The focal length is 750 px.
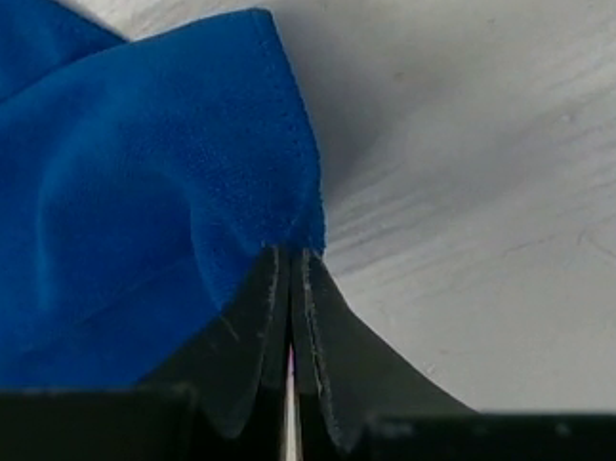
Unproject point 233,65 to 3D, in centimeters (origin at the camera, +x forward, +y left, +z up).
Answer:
(19.3, 1.9, 4.3)

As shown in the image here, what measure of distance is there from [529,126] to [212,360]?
13.7 cm

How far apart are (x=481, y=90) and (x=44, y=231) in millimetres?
137

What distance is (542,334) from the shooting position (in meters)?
0.219

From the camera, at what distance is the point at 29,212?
0.794ft

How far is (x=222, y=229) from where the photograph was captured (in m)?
0.204

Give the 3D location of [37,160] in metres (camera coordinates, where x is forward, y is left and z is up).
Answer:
(0.234, 0.085, 0.022)

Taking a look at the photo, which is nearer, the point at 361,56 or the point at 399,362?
the point at 399,362

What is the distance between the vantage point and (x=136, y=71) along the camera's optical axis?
0.203m

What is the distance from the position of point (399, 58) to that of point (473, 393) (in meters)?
0.104

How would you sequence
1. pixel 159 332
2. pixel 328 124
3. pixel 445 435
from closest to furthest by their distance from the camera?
pixel 445 435 < pixel 328 124 < pixel 159 332

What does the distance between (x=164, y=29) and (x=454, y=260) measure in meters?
0.108

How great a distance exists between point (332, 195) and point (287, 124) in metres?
0.036

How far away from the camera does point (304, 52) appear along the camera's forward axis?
20.8 cm

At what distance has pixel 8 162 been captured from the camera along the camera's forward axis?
238 millimetres

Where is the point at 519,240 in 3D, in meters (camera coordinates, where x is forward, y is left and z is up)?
(0.210, -0.059, -0.003)

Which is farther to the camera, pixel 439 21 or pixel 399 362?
pixel 439 21

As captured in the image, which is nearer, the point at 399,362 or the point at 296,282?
the point at 399,362

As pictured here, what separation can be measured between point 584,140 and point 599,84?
0.049 ft

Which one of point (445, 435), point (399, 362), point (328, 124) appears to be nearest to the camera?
point (445, 435)

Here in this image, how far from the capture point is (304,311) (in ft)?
0.359

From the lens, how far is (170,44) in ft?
0.649

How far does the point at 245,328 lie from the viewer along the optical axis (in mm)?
101
